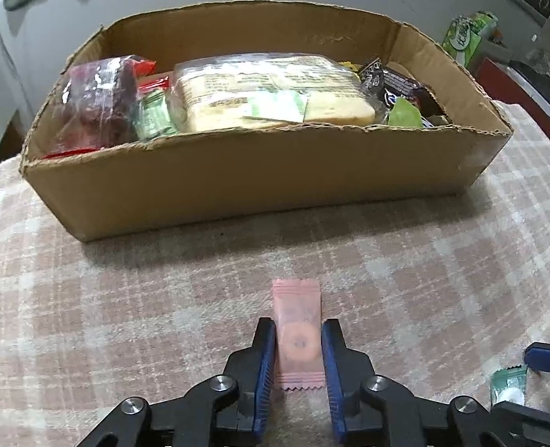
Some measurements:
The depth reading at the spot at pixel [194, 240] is 5.7 in.
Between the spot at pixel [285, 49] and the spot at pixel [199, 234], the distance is 7.2 in.
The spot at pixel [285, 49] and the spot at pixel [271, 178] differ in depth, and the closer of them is the spot at pixel [271, 178].
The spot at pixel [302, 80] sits 6.3 in from the camera.
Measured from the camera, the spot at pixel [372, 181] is 5.6 in away.
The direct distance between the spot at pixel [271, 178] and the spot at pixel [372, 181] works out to 2.1 in.
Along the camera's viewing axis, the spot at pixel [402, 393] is 2.6 in out.
